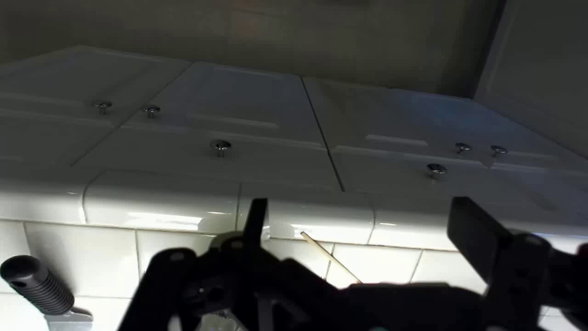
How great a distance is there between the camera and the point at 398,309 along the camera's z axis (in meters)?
0.088

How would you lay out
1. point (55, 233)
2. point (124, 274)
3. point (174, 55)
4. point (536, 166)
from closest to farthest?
point (55, 233) < point (124, 274) < point (536, 166) < point (174, 55)

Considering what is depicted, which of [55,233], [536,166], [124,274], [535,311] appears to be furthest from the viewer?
[536,166]

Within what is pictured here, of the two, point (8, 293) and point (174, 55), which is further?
point (174, 55)

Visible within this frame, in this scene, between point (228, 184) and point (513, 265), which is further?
point (228, 184)

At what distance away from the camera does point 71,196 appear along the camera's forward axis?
33.9 cm

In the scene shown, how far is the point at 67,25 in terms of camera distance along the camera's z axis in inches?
37.46

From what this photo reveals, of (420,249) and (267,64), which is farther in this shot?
(267,64)

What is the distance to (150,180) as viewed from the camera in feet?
1.179

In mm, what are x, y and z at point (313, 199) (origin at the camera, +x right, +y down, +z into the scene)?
(19, 35, 372)

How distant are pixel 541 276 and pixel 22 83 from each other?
74.9 cm

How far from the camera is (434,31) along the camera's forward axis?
1.012 meters

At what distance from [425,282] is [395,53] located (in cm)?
79.9

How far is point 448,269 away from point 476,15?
886 millimetres

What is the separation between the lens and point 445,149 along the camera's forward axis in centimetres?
58.7

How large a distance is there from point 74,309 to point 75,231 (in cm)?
12.2

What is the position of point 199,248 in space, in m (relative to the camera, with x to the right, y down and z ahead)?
(-0.109, 0.090, 0.380)

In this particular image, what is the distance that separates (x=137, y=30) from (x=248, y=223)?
1026mm

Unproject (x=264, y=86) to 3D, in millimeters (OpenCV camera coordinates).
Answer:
(-75, -195, 805)

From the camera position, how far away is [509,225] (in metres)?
0.385

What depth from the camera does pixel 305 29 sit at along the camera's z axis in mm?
990

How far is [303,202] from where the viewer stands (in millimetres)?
368

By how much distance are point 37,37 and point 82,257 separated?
0.897m
